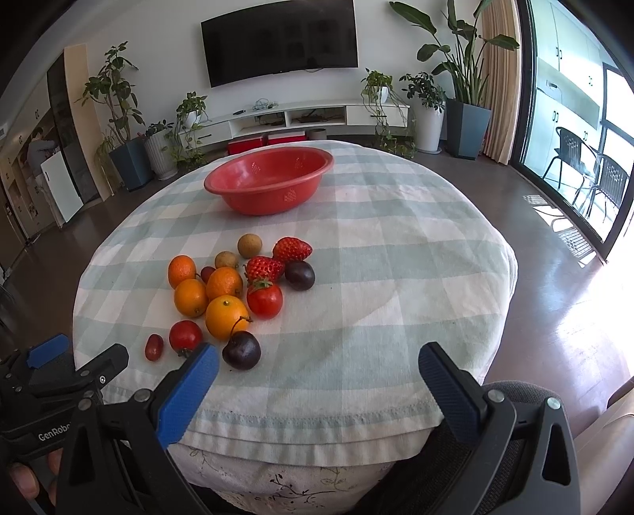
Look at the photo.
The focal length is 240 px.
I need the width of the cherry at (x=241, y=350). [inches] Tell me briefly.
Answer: Around 1.1 inches across.
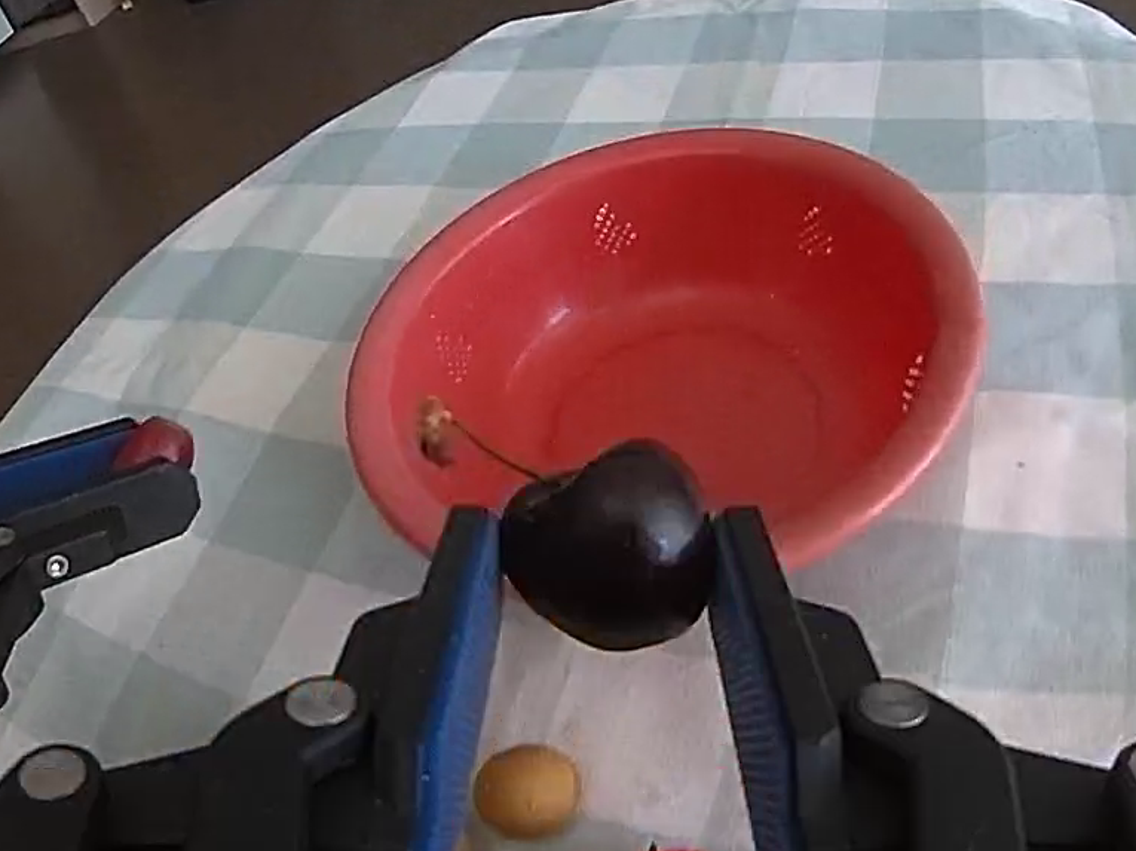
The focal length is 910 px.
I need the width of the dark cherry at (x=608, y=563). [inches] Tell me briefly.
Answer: Around 1.1 inches across.
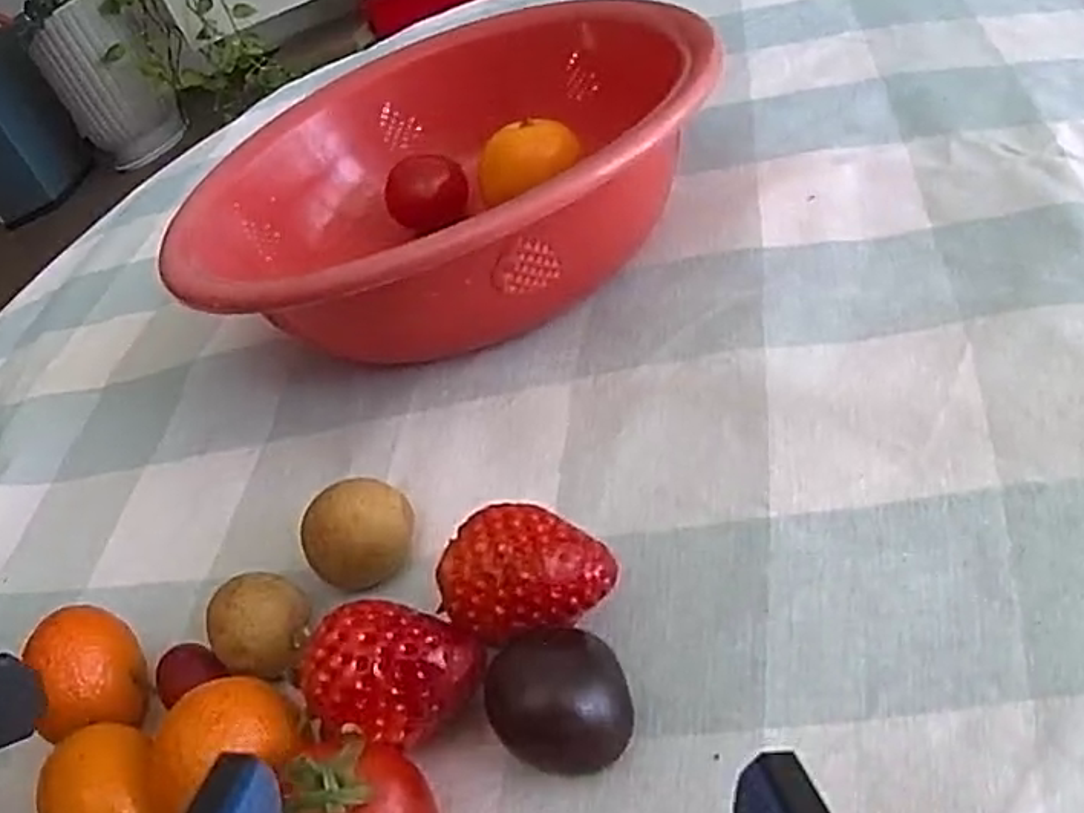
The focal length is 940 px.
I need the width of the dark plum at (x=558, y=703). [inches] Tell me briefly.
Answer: Around 1.1 inches across.
